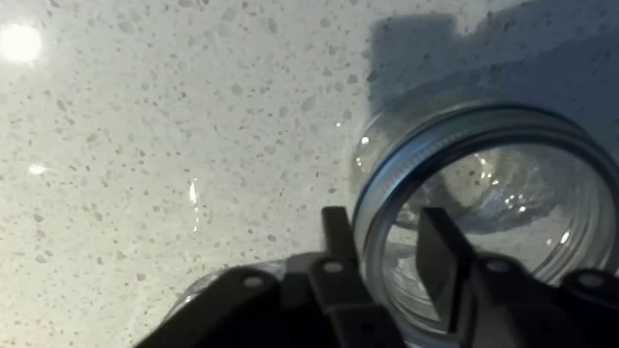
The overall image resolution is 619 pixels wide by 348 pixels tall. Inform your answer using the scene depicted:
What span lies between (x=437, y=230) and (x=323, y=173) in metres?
0.086

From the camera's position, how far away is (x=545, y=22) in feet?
0.720

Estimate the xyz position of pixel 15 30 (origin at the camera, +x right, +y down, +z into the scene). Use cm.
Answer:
(-10.7, -5.2, 19.3)

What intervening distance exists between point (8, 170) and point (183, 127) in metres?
0.073

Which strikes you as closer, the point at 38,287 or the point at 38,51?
the point at 38,51

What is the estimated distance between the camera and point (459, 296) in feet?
0.458

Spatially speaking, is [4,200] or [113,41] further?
[4,200]

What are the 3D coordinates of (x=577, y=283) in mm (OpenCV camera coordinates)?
(59, 24, 122)

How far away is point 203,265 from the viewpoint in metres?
0.245

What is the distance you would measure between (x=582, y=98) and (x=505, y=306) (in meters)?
0.161

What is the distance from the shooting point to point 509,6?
21.5 centimetres

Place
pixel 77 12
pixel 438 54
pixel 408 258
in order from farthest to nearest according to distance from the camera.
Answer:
pixel 408 258, pixel 438 54, pixel 77 12

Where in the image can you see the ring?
(398, 165)

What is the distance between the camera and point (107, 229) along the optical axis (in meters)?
0.231

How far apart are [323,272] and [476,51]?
0.443 feet

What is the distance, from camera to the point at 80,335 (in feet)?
0.829

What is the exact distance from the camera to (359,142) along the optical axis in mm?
230

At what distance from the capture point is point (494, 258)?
5.26 inches
